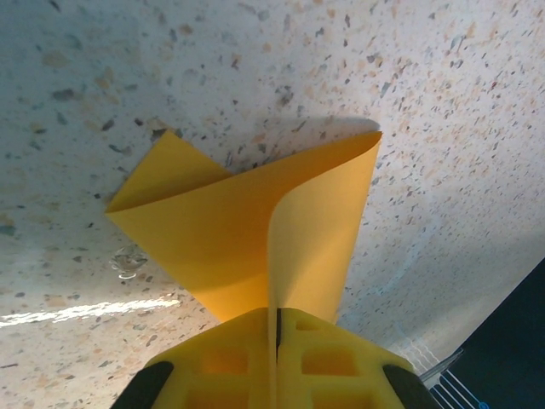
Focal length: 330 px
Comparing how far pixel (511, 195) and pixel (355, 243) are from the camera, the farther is pixel (511, 195).
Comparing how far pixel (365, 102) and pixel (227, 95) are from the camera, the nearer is pixel (227, 95).
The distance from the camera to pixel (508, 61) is 12.0 centimeters.
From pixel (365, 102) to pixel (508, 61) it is 7.1 centimeters.
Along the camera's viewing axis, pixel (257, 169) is 8.2 centimeters out.
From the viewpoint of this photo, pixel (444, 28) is 9.2 centimeters away.
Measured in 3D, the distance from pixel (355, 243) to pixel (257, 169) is 6.9 centimeters.
